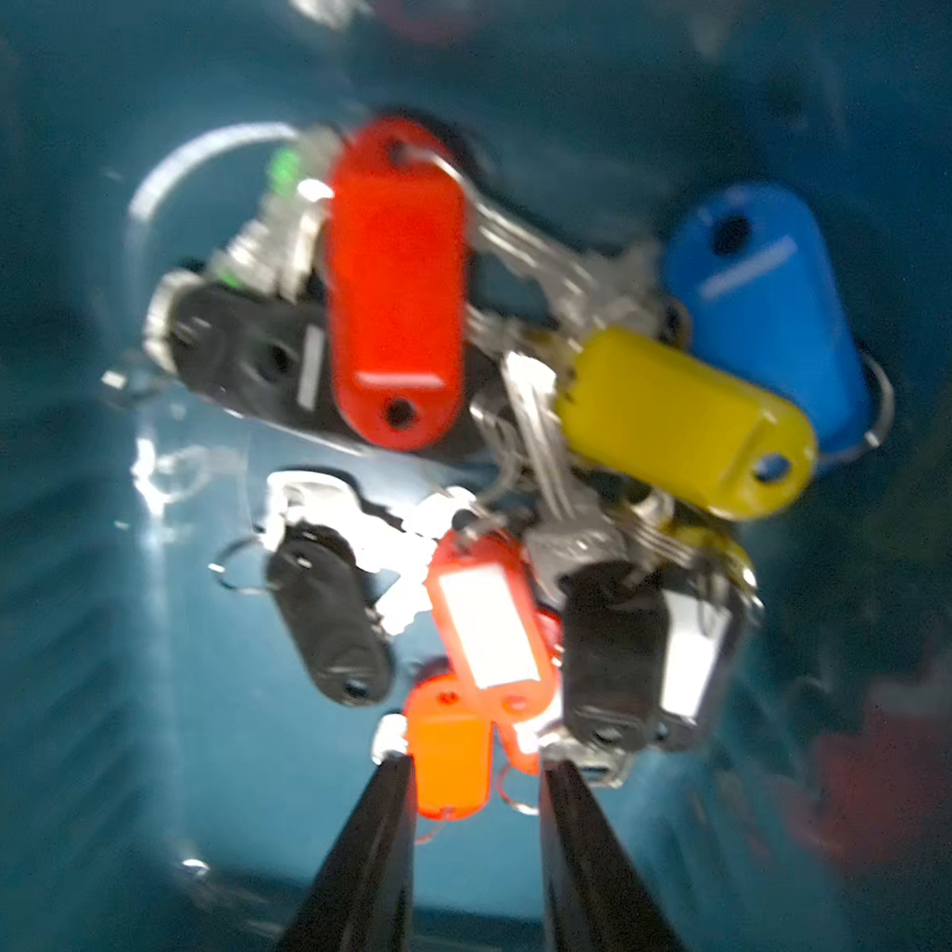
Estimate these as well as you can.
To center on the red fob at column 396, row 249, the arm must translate left.
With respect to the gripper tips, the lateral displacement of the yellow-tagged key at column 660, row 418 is 26 mm to the right.
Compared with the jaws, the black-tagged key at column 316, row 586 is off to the left.
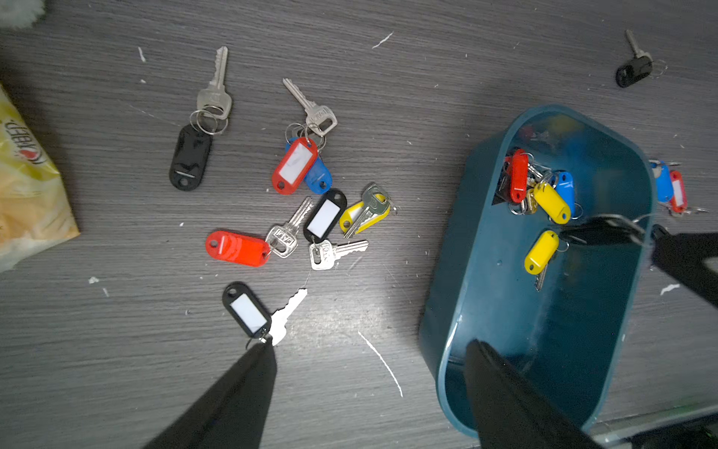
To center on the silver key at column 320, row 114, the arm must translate left.
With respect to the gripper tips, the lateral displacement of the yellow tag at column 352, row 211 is 10 mm to the left.
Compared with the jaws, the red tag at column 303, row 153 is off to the left.
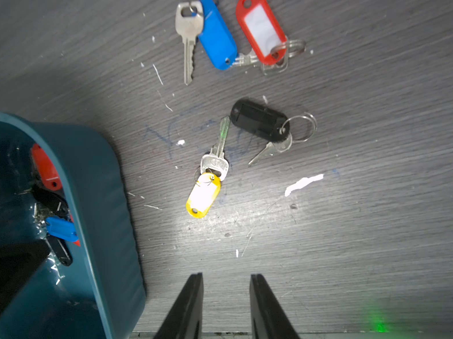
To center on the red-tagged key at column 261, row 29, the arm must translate right.
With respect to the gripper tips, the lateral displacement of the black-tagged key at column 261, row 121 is 22 mm to the right.
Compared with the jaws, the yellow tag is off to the left.
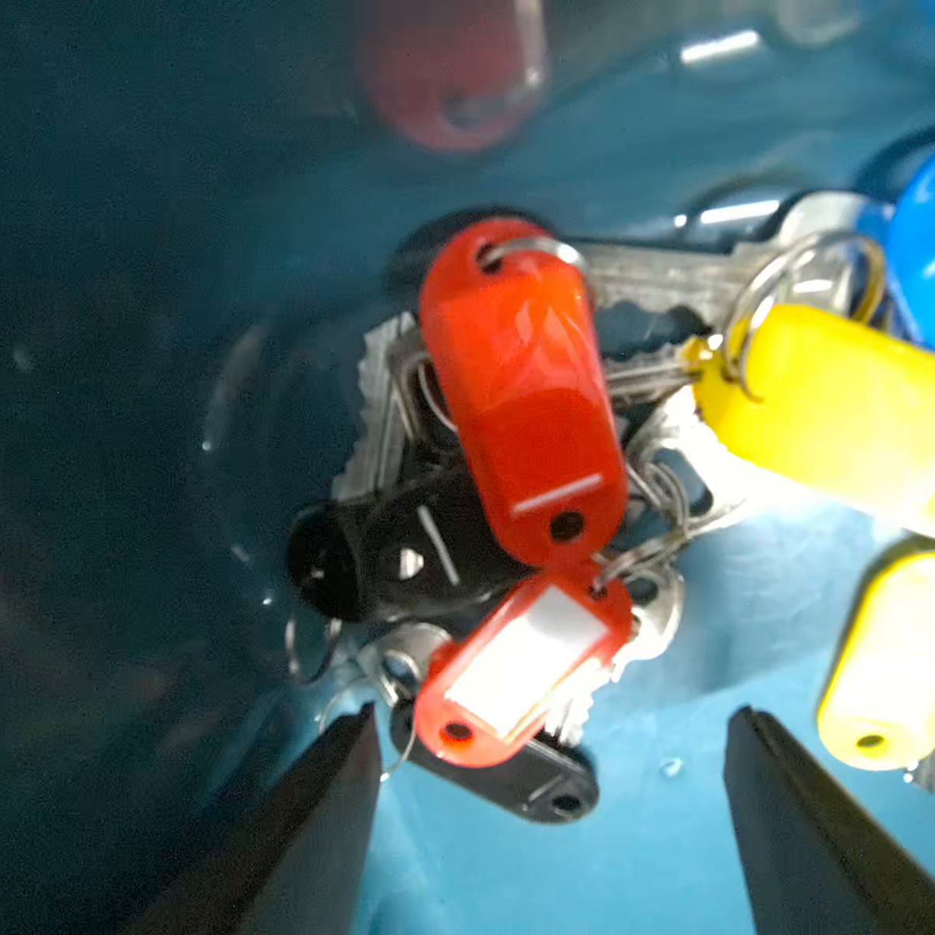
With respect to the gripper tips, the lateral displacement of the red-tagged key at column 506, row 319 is 4 mm to the left.
